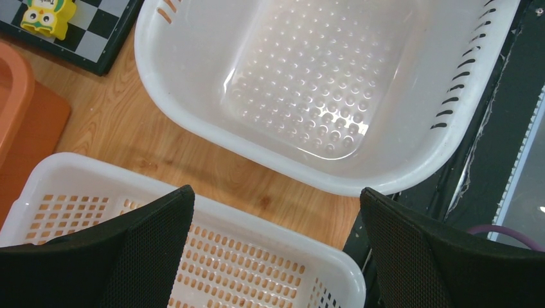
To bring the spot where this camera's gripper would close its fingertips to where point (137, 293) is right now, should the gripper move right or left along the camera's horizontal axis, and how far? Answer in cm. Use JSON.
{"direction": "left", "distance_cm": 4.6}

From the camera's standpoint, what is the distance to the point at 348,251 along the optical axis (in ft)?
1.171

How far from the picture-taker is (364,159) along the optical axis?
1.180 ft

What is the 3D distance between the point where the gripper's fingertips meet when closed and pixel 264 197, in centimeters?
21.9

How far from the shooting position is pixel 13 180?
1.049 ft

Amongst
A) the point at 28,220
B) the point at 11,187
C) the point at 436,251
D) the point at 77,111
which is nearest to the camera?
the point at 436,251

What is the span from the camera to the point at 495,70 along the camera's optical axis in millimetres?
364

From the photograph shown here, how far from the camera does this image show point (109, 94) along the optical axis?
1.285 feet

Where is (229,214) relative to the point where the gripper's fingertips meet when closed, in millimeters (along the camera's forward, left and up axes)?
(112, 44, -36)

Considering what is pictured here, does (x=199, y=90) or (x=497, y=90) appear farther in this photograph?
(x=497, y=90)

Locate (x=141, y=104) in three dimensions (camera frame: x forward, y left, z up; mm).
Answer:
(388, 192, 73)

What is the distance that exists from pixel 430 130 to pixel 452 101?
3.0cm

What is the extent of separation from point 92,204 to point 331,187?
0.971 feet

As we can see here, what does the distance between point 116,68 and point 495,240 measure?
21.91 inches

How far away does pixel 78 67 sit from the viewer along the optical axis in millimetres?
398

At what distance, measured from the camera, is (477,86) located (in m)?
0.216

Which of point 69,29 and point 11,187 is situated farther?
point 69,29

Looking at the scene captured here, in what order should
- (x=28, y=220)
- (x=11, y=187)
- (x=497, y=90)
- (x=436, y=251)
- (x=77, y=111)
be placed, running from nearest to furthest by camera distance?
(x=436, y=251)
(x=28, y=220)
(x=11, y=187)
(x=497, y=90)
(x=77, y=111)

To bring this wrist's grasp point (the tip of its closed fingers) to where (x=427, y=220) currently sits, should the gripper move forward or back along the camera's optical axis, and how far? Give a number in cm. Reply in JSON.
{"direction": "back", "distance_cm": 5.2}

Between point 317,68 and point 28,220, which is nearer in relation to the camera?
point 28,220

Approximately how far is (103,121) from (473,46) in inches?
17.32

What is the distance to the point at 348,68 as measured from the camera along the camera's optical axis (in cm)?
37.7

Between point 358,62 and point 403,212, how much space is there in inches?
12.50

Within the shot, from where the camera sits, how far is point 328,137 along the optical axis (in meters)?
0.369

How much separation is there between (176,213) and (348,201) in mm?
274

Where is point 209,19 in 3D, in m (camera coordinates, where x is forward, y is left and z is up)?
(0.310, 0.076, 0.155)

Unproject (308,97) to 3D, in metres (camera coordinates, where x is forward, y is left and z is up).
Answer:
(0.376, -0.042, 0.081)
